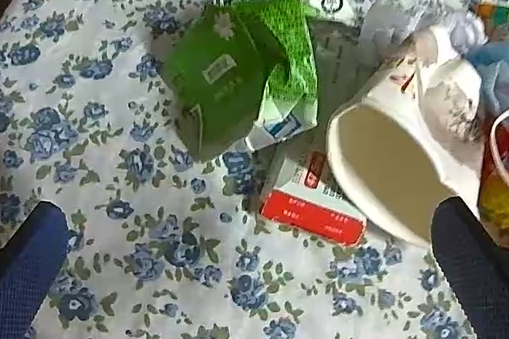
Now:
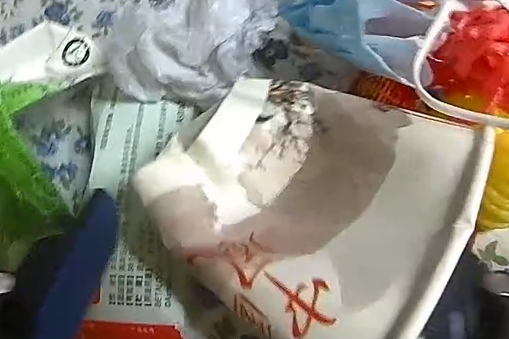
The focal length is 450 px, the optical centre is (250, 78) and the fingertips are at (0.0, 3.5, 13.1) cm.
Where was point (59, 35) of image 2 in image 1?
out of view
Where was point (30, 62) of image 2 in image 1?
out of view
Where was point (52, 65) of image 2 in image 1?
[312, 1]
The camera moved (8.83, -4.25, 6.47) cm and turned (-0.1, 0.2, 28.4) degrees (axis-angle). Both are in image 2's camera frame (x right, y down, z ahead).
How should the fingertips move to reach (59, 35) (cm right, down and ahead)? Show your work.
In image 1: out of view, so can't triangulate
Depth by eye ≈ 15.8 cm
Right of the camera ≈ -7.2 cm
Down from the camera ≈ -1.6 cm
Offset = (right, down, depth) - fingertips = (-7.2, -1.6, 15.8) - (0.0, 3.5, 13.1) = (-7.2, -5.1, 2.7) cm
If I closed now, would that point be between the fingertips? no
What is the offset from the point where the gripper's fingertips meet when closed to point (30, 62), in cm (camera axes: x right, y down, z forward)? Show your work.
In image 1: out of view, so can't triangulate
Depth by eye ≈ 15.0 cm
Right of the camera ≈ -8.0 cm
Down from the camera ≈ -0.6 cm
Offset = (right, down, depth) - fingertips = (-8.0, -0.6, 15.0) - (0.0, 3.5, 13.1) = (-8.0, -4.1, 1.9) cm
If I closed now, would that point be between the fingertips? no
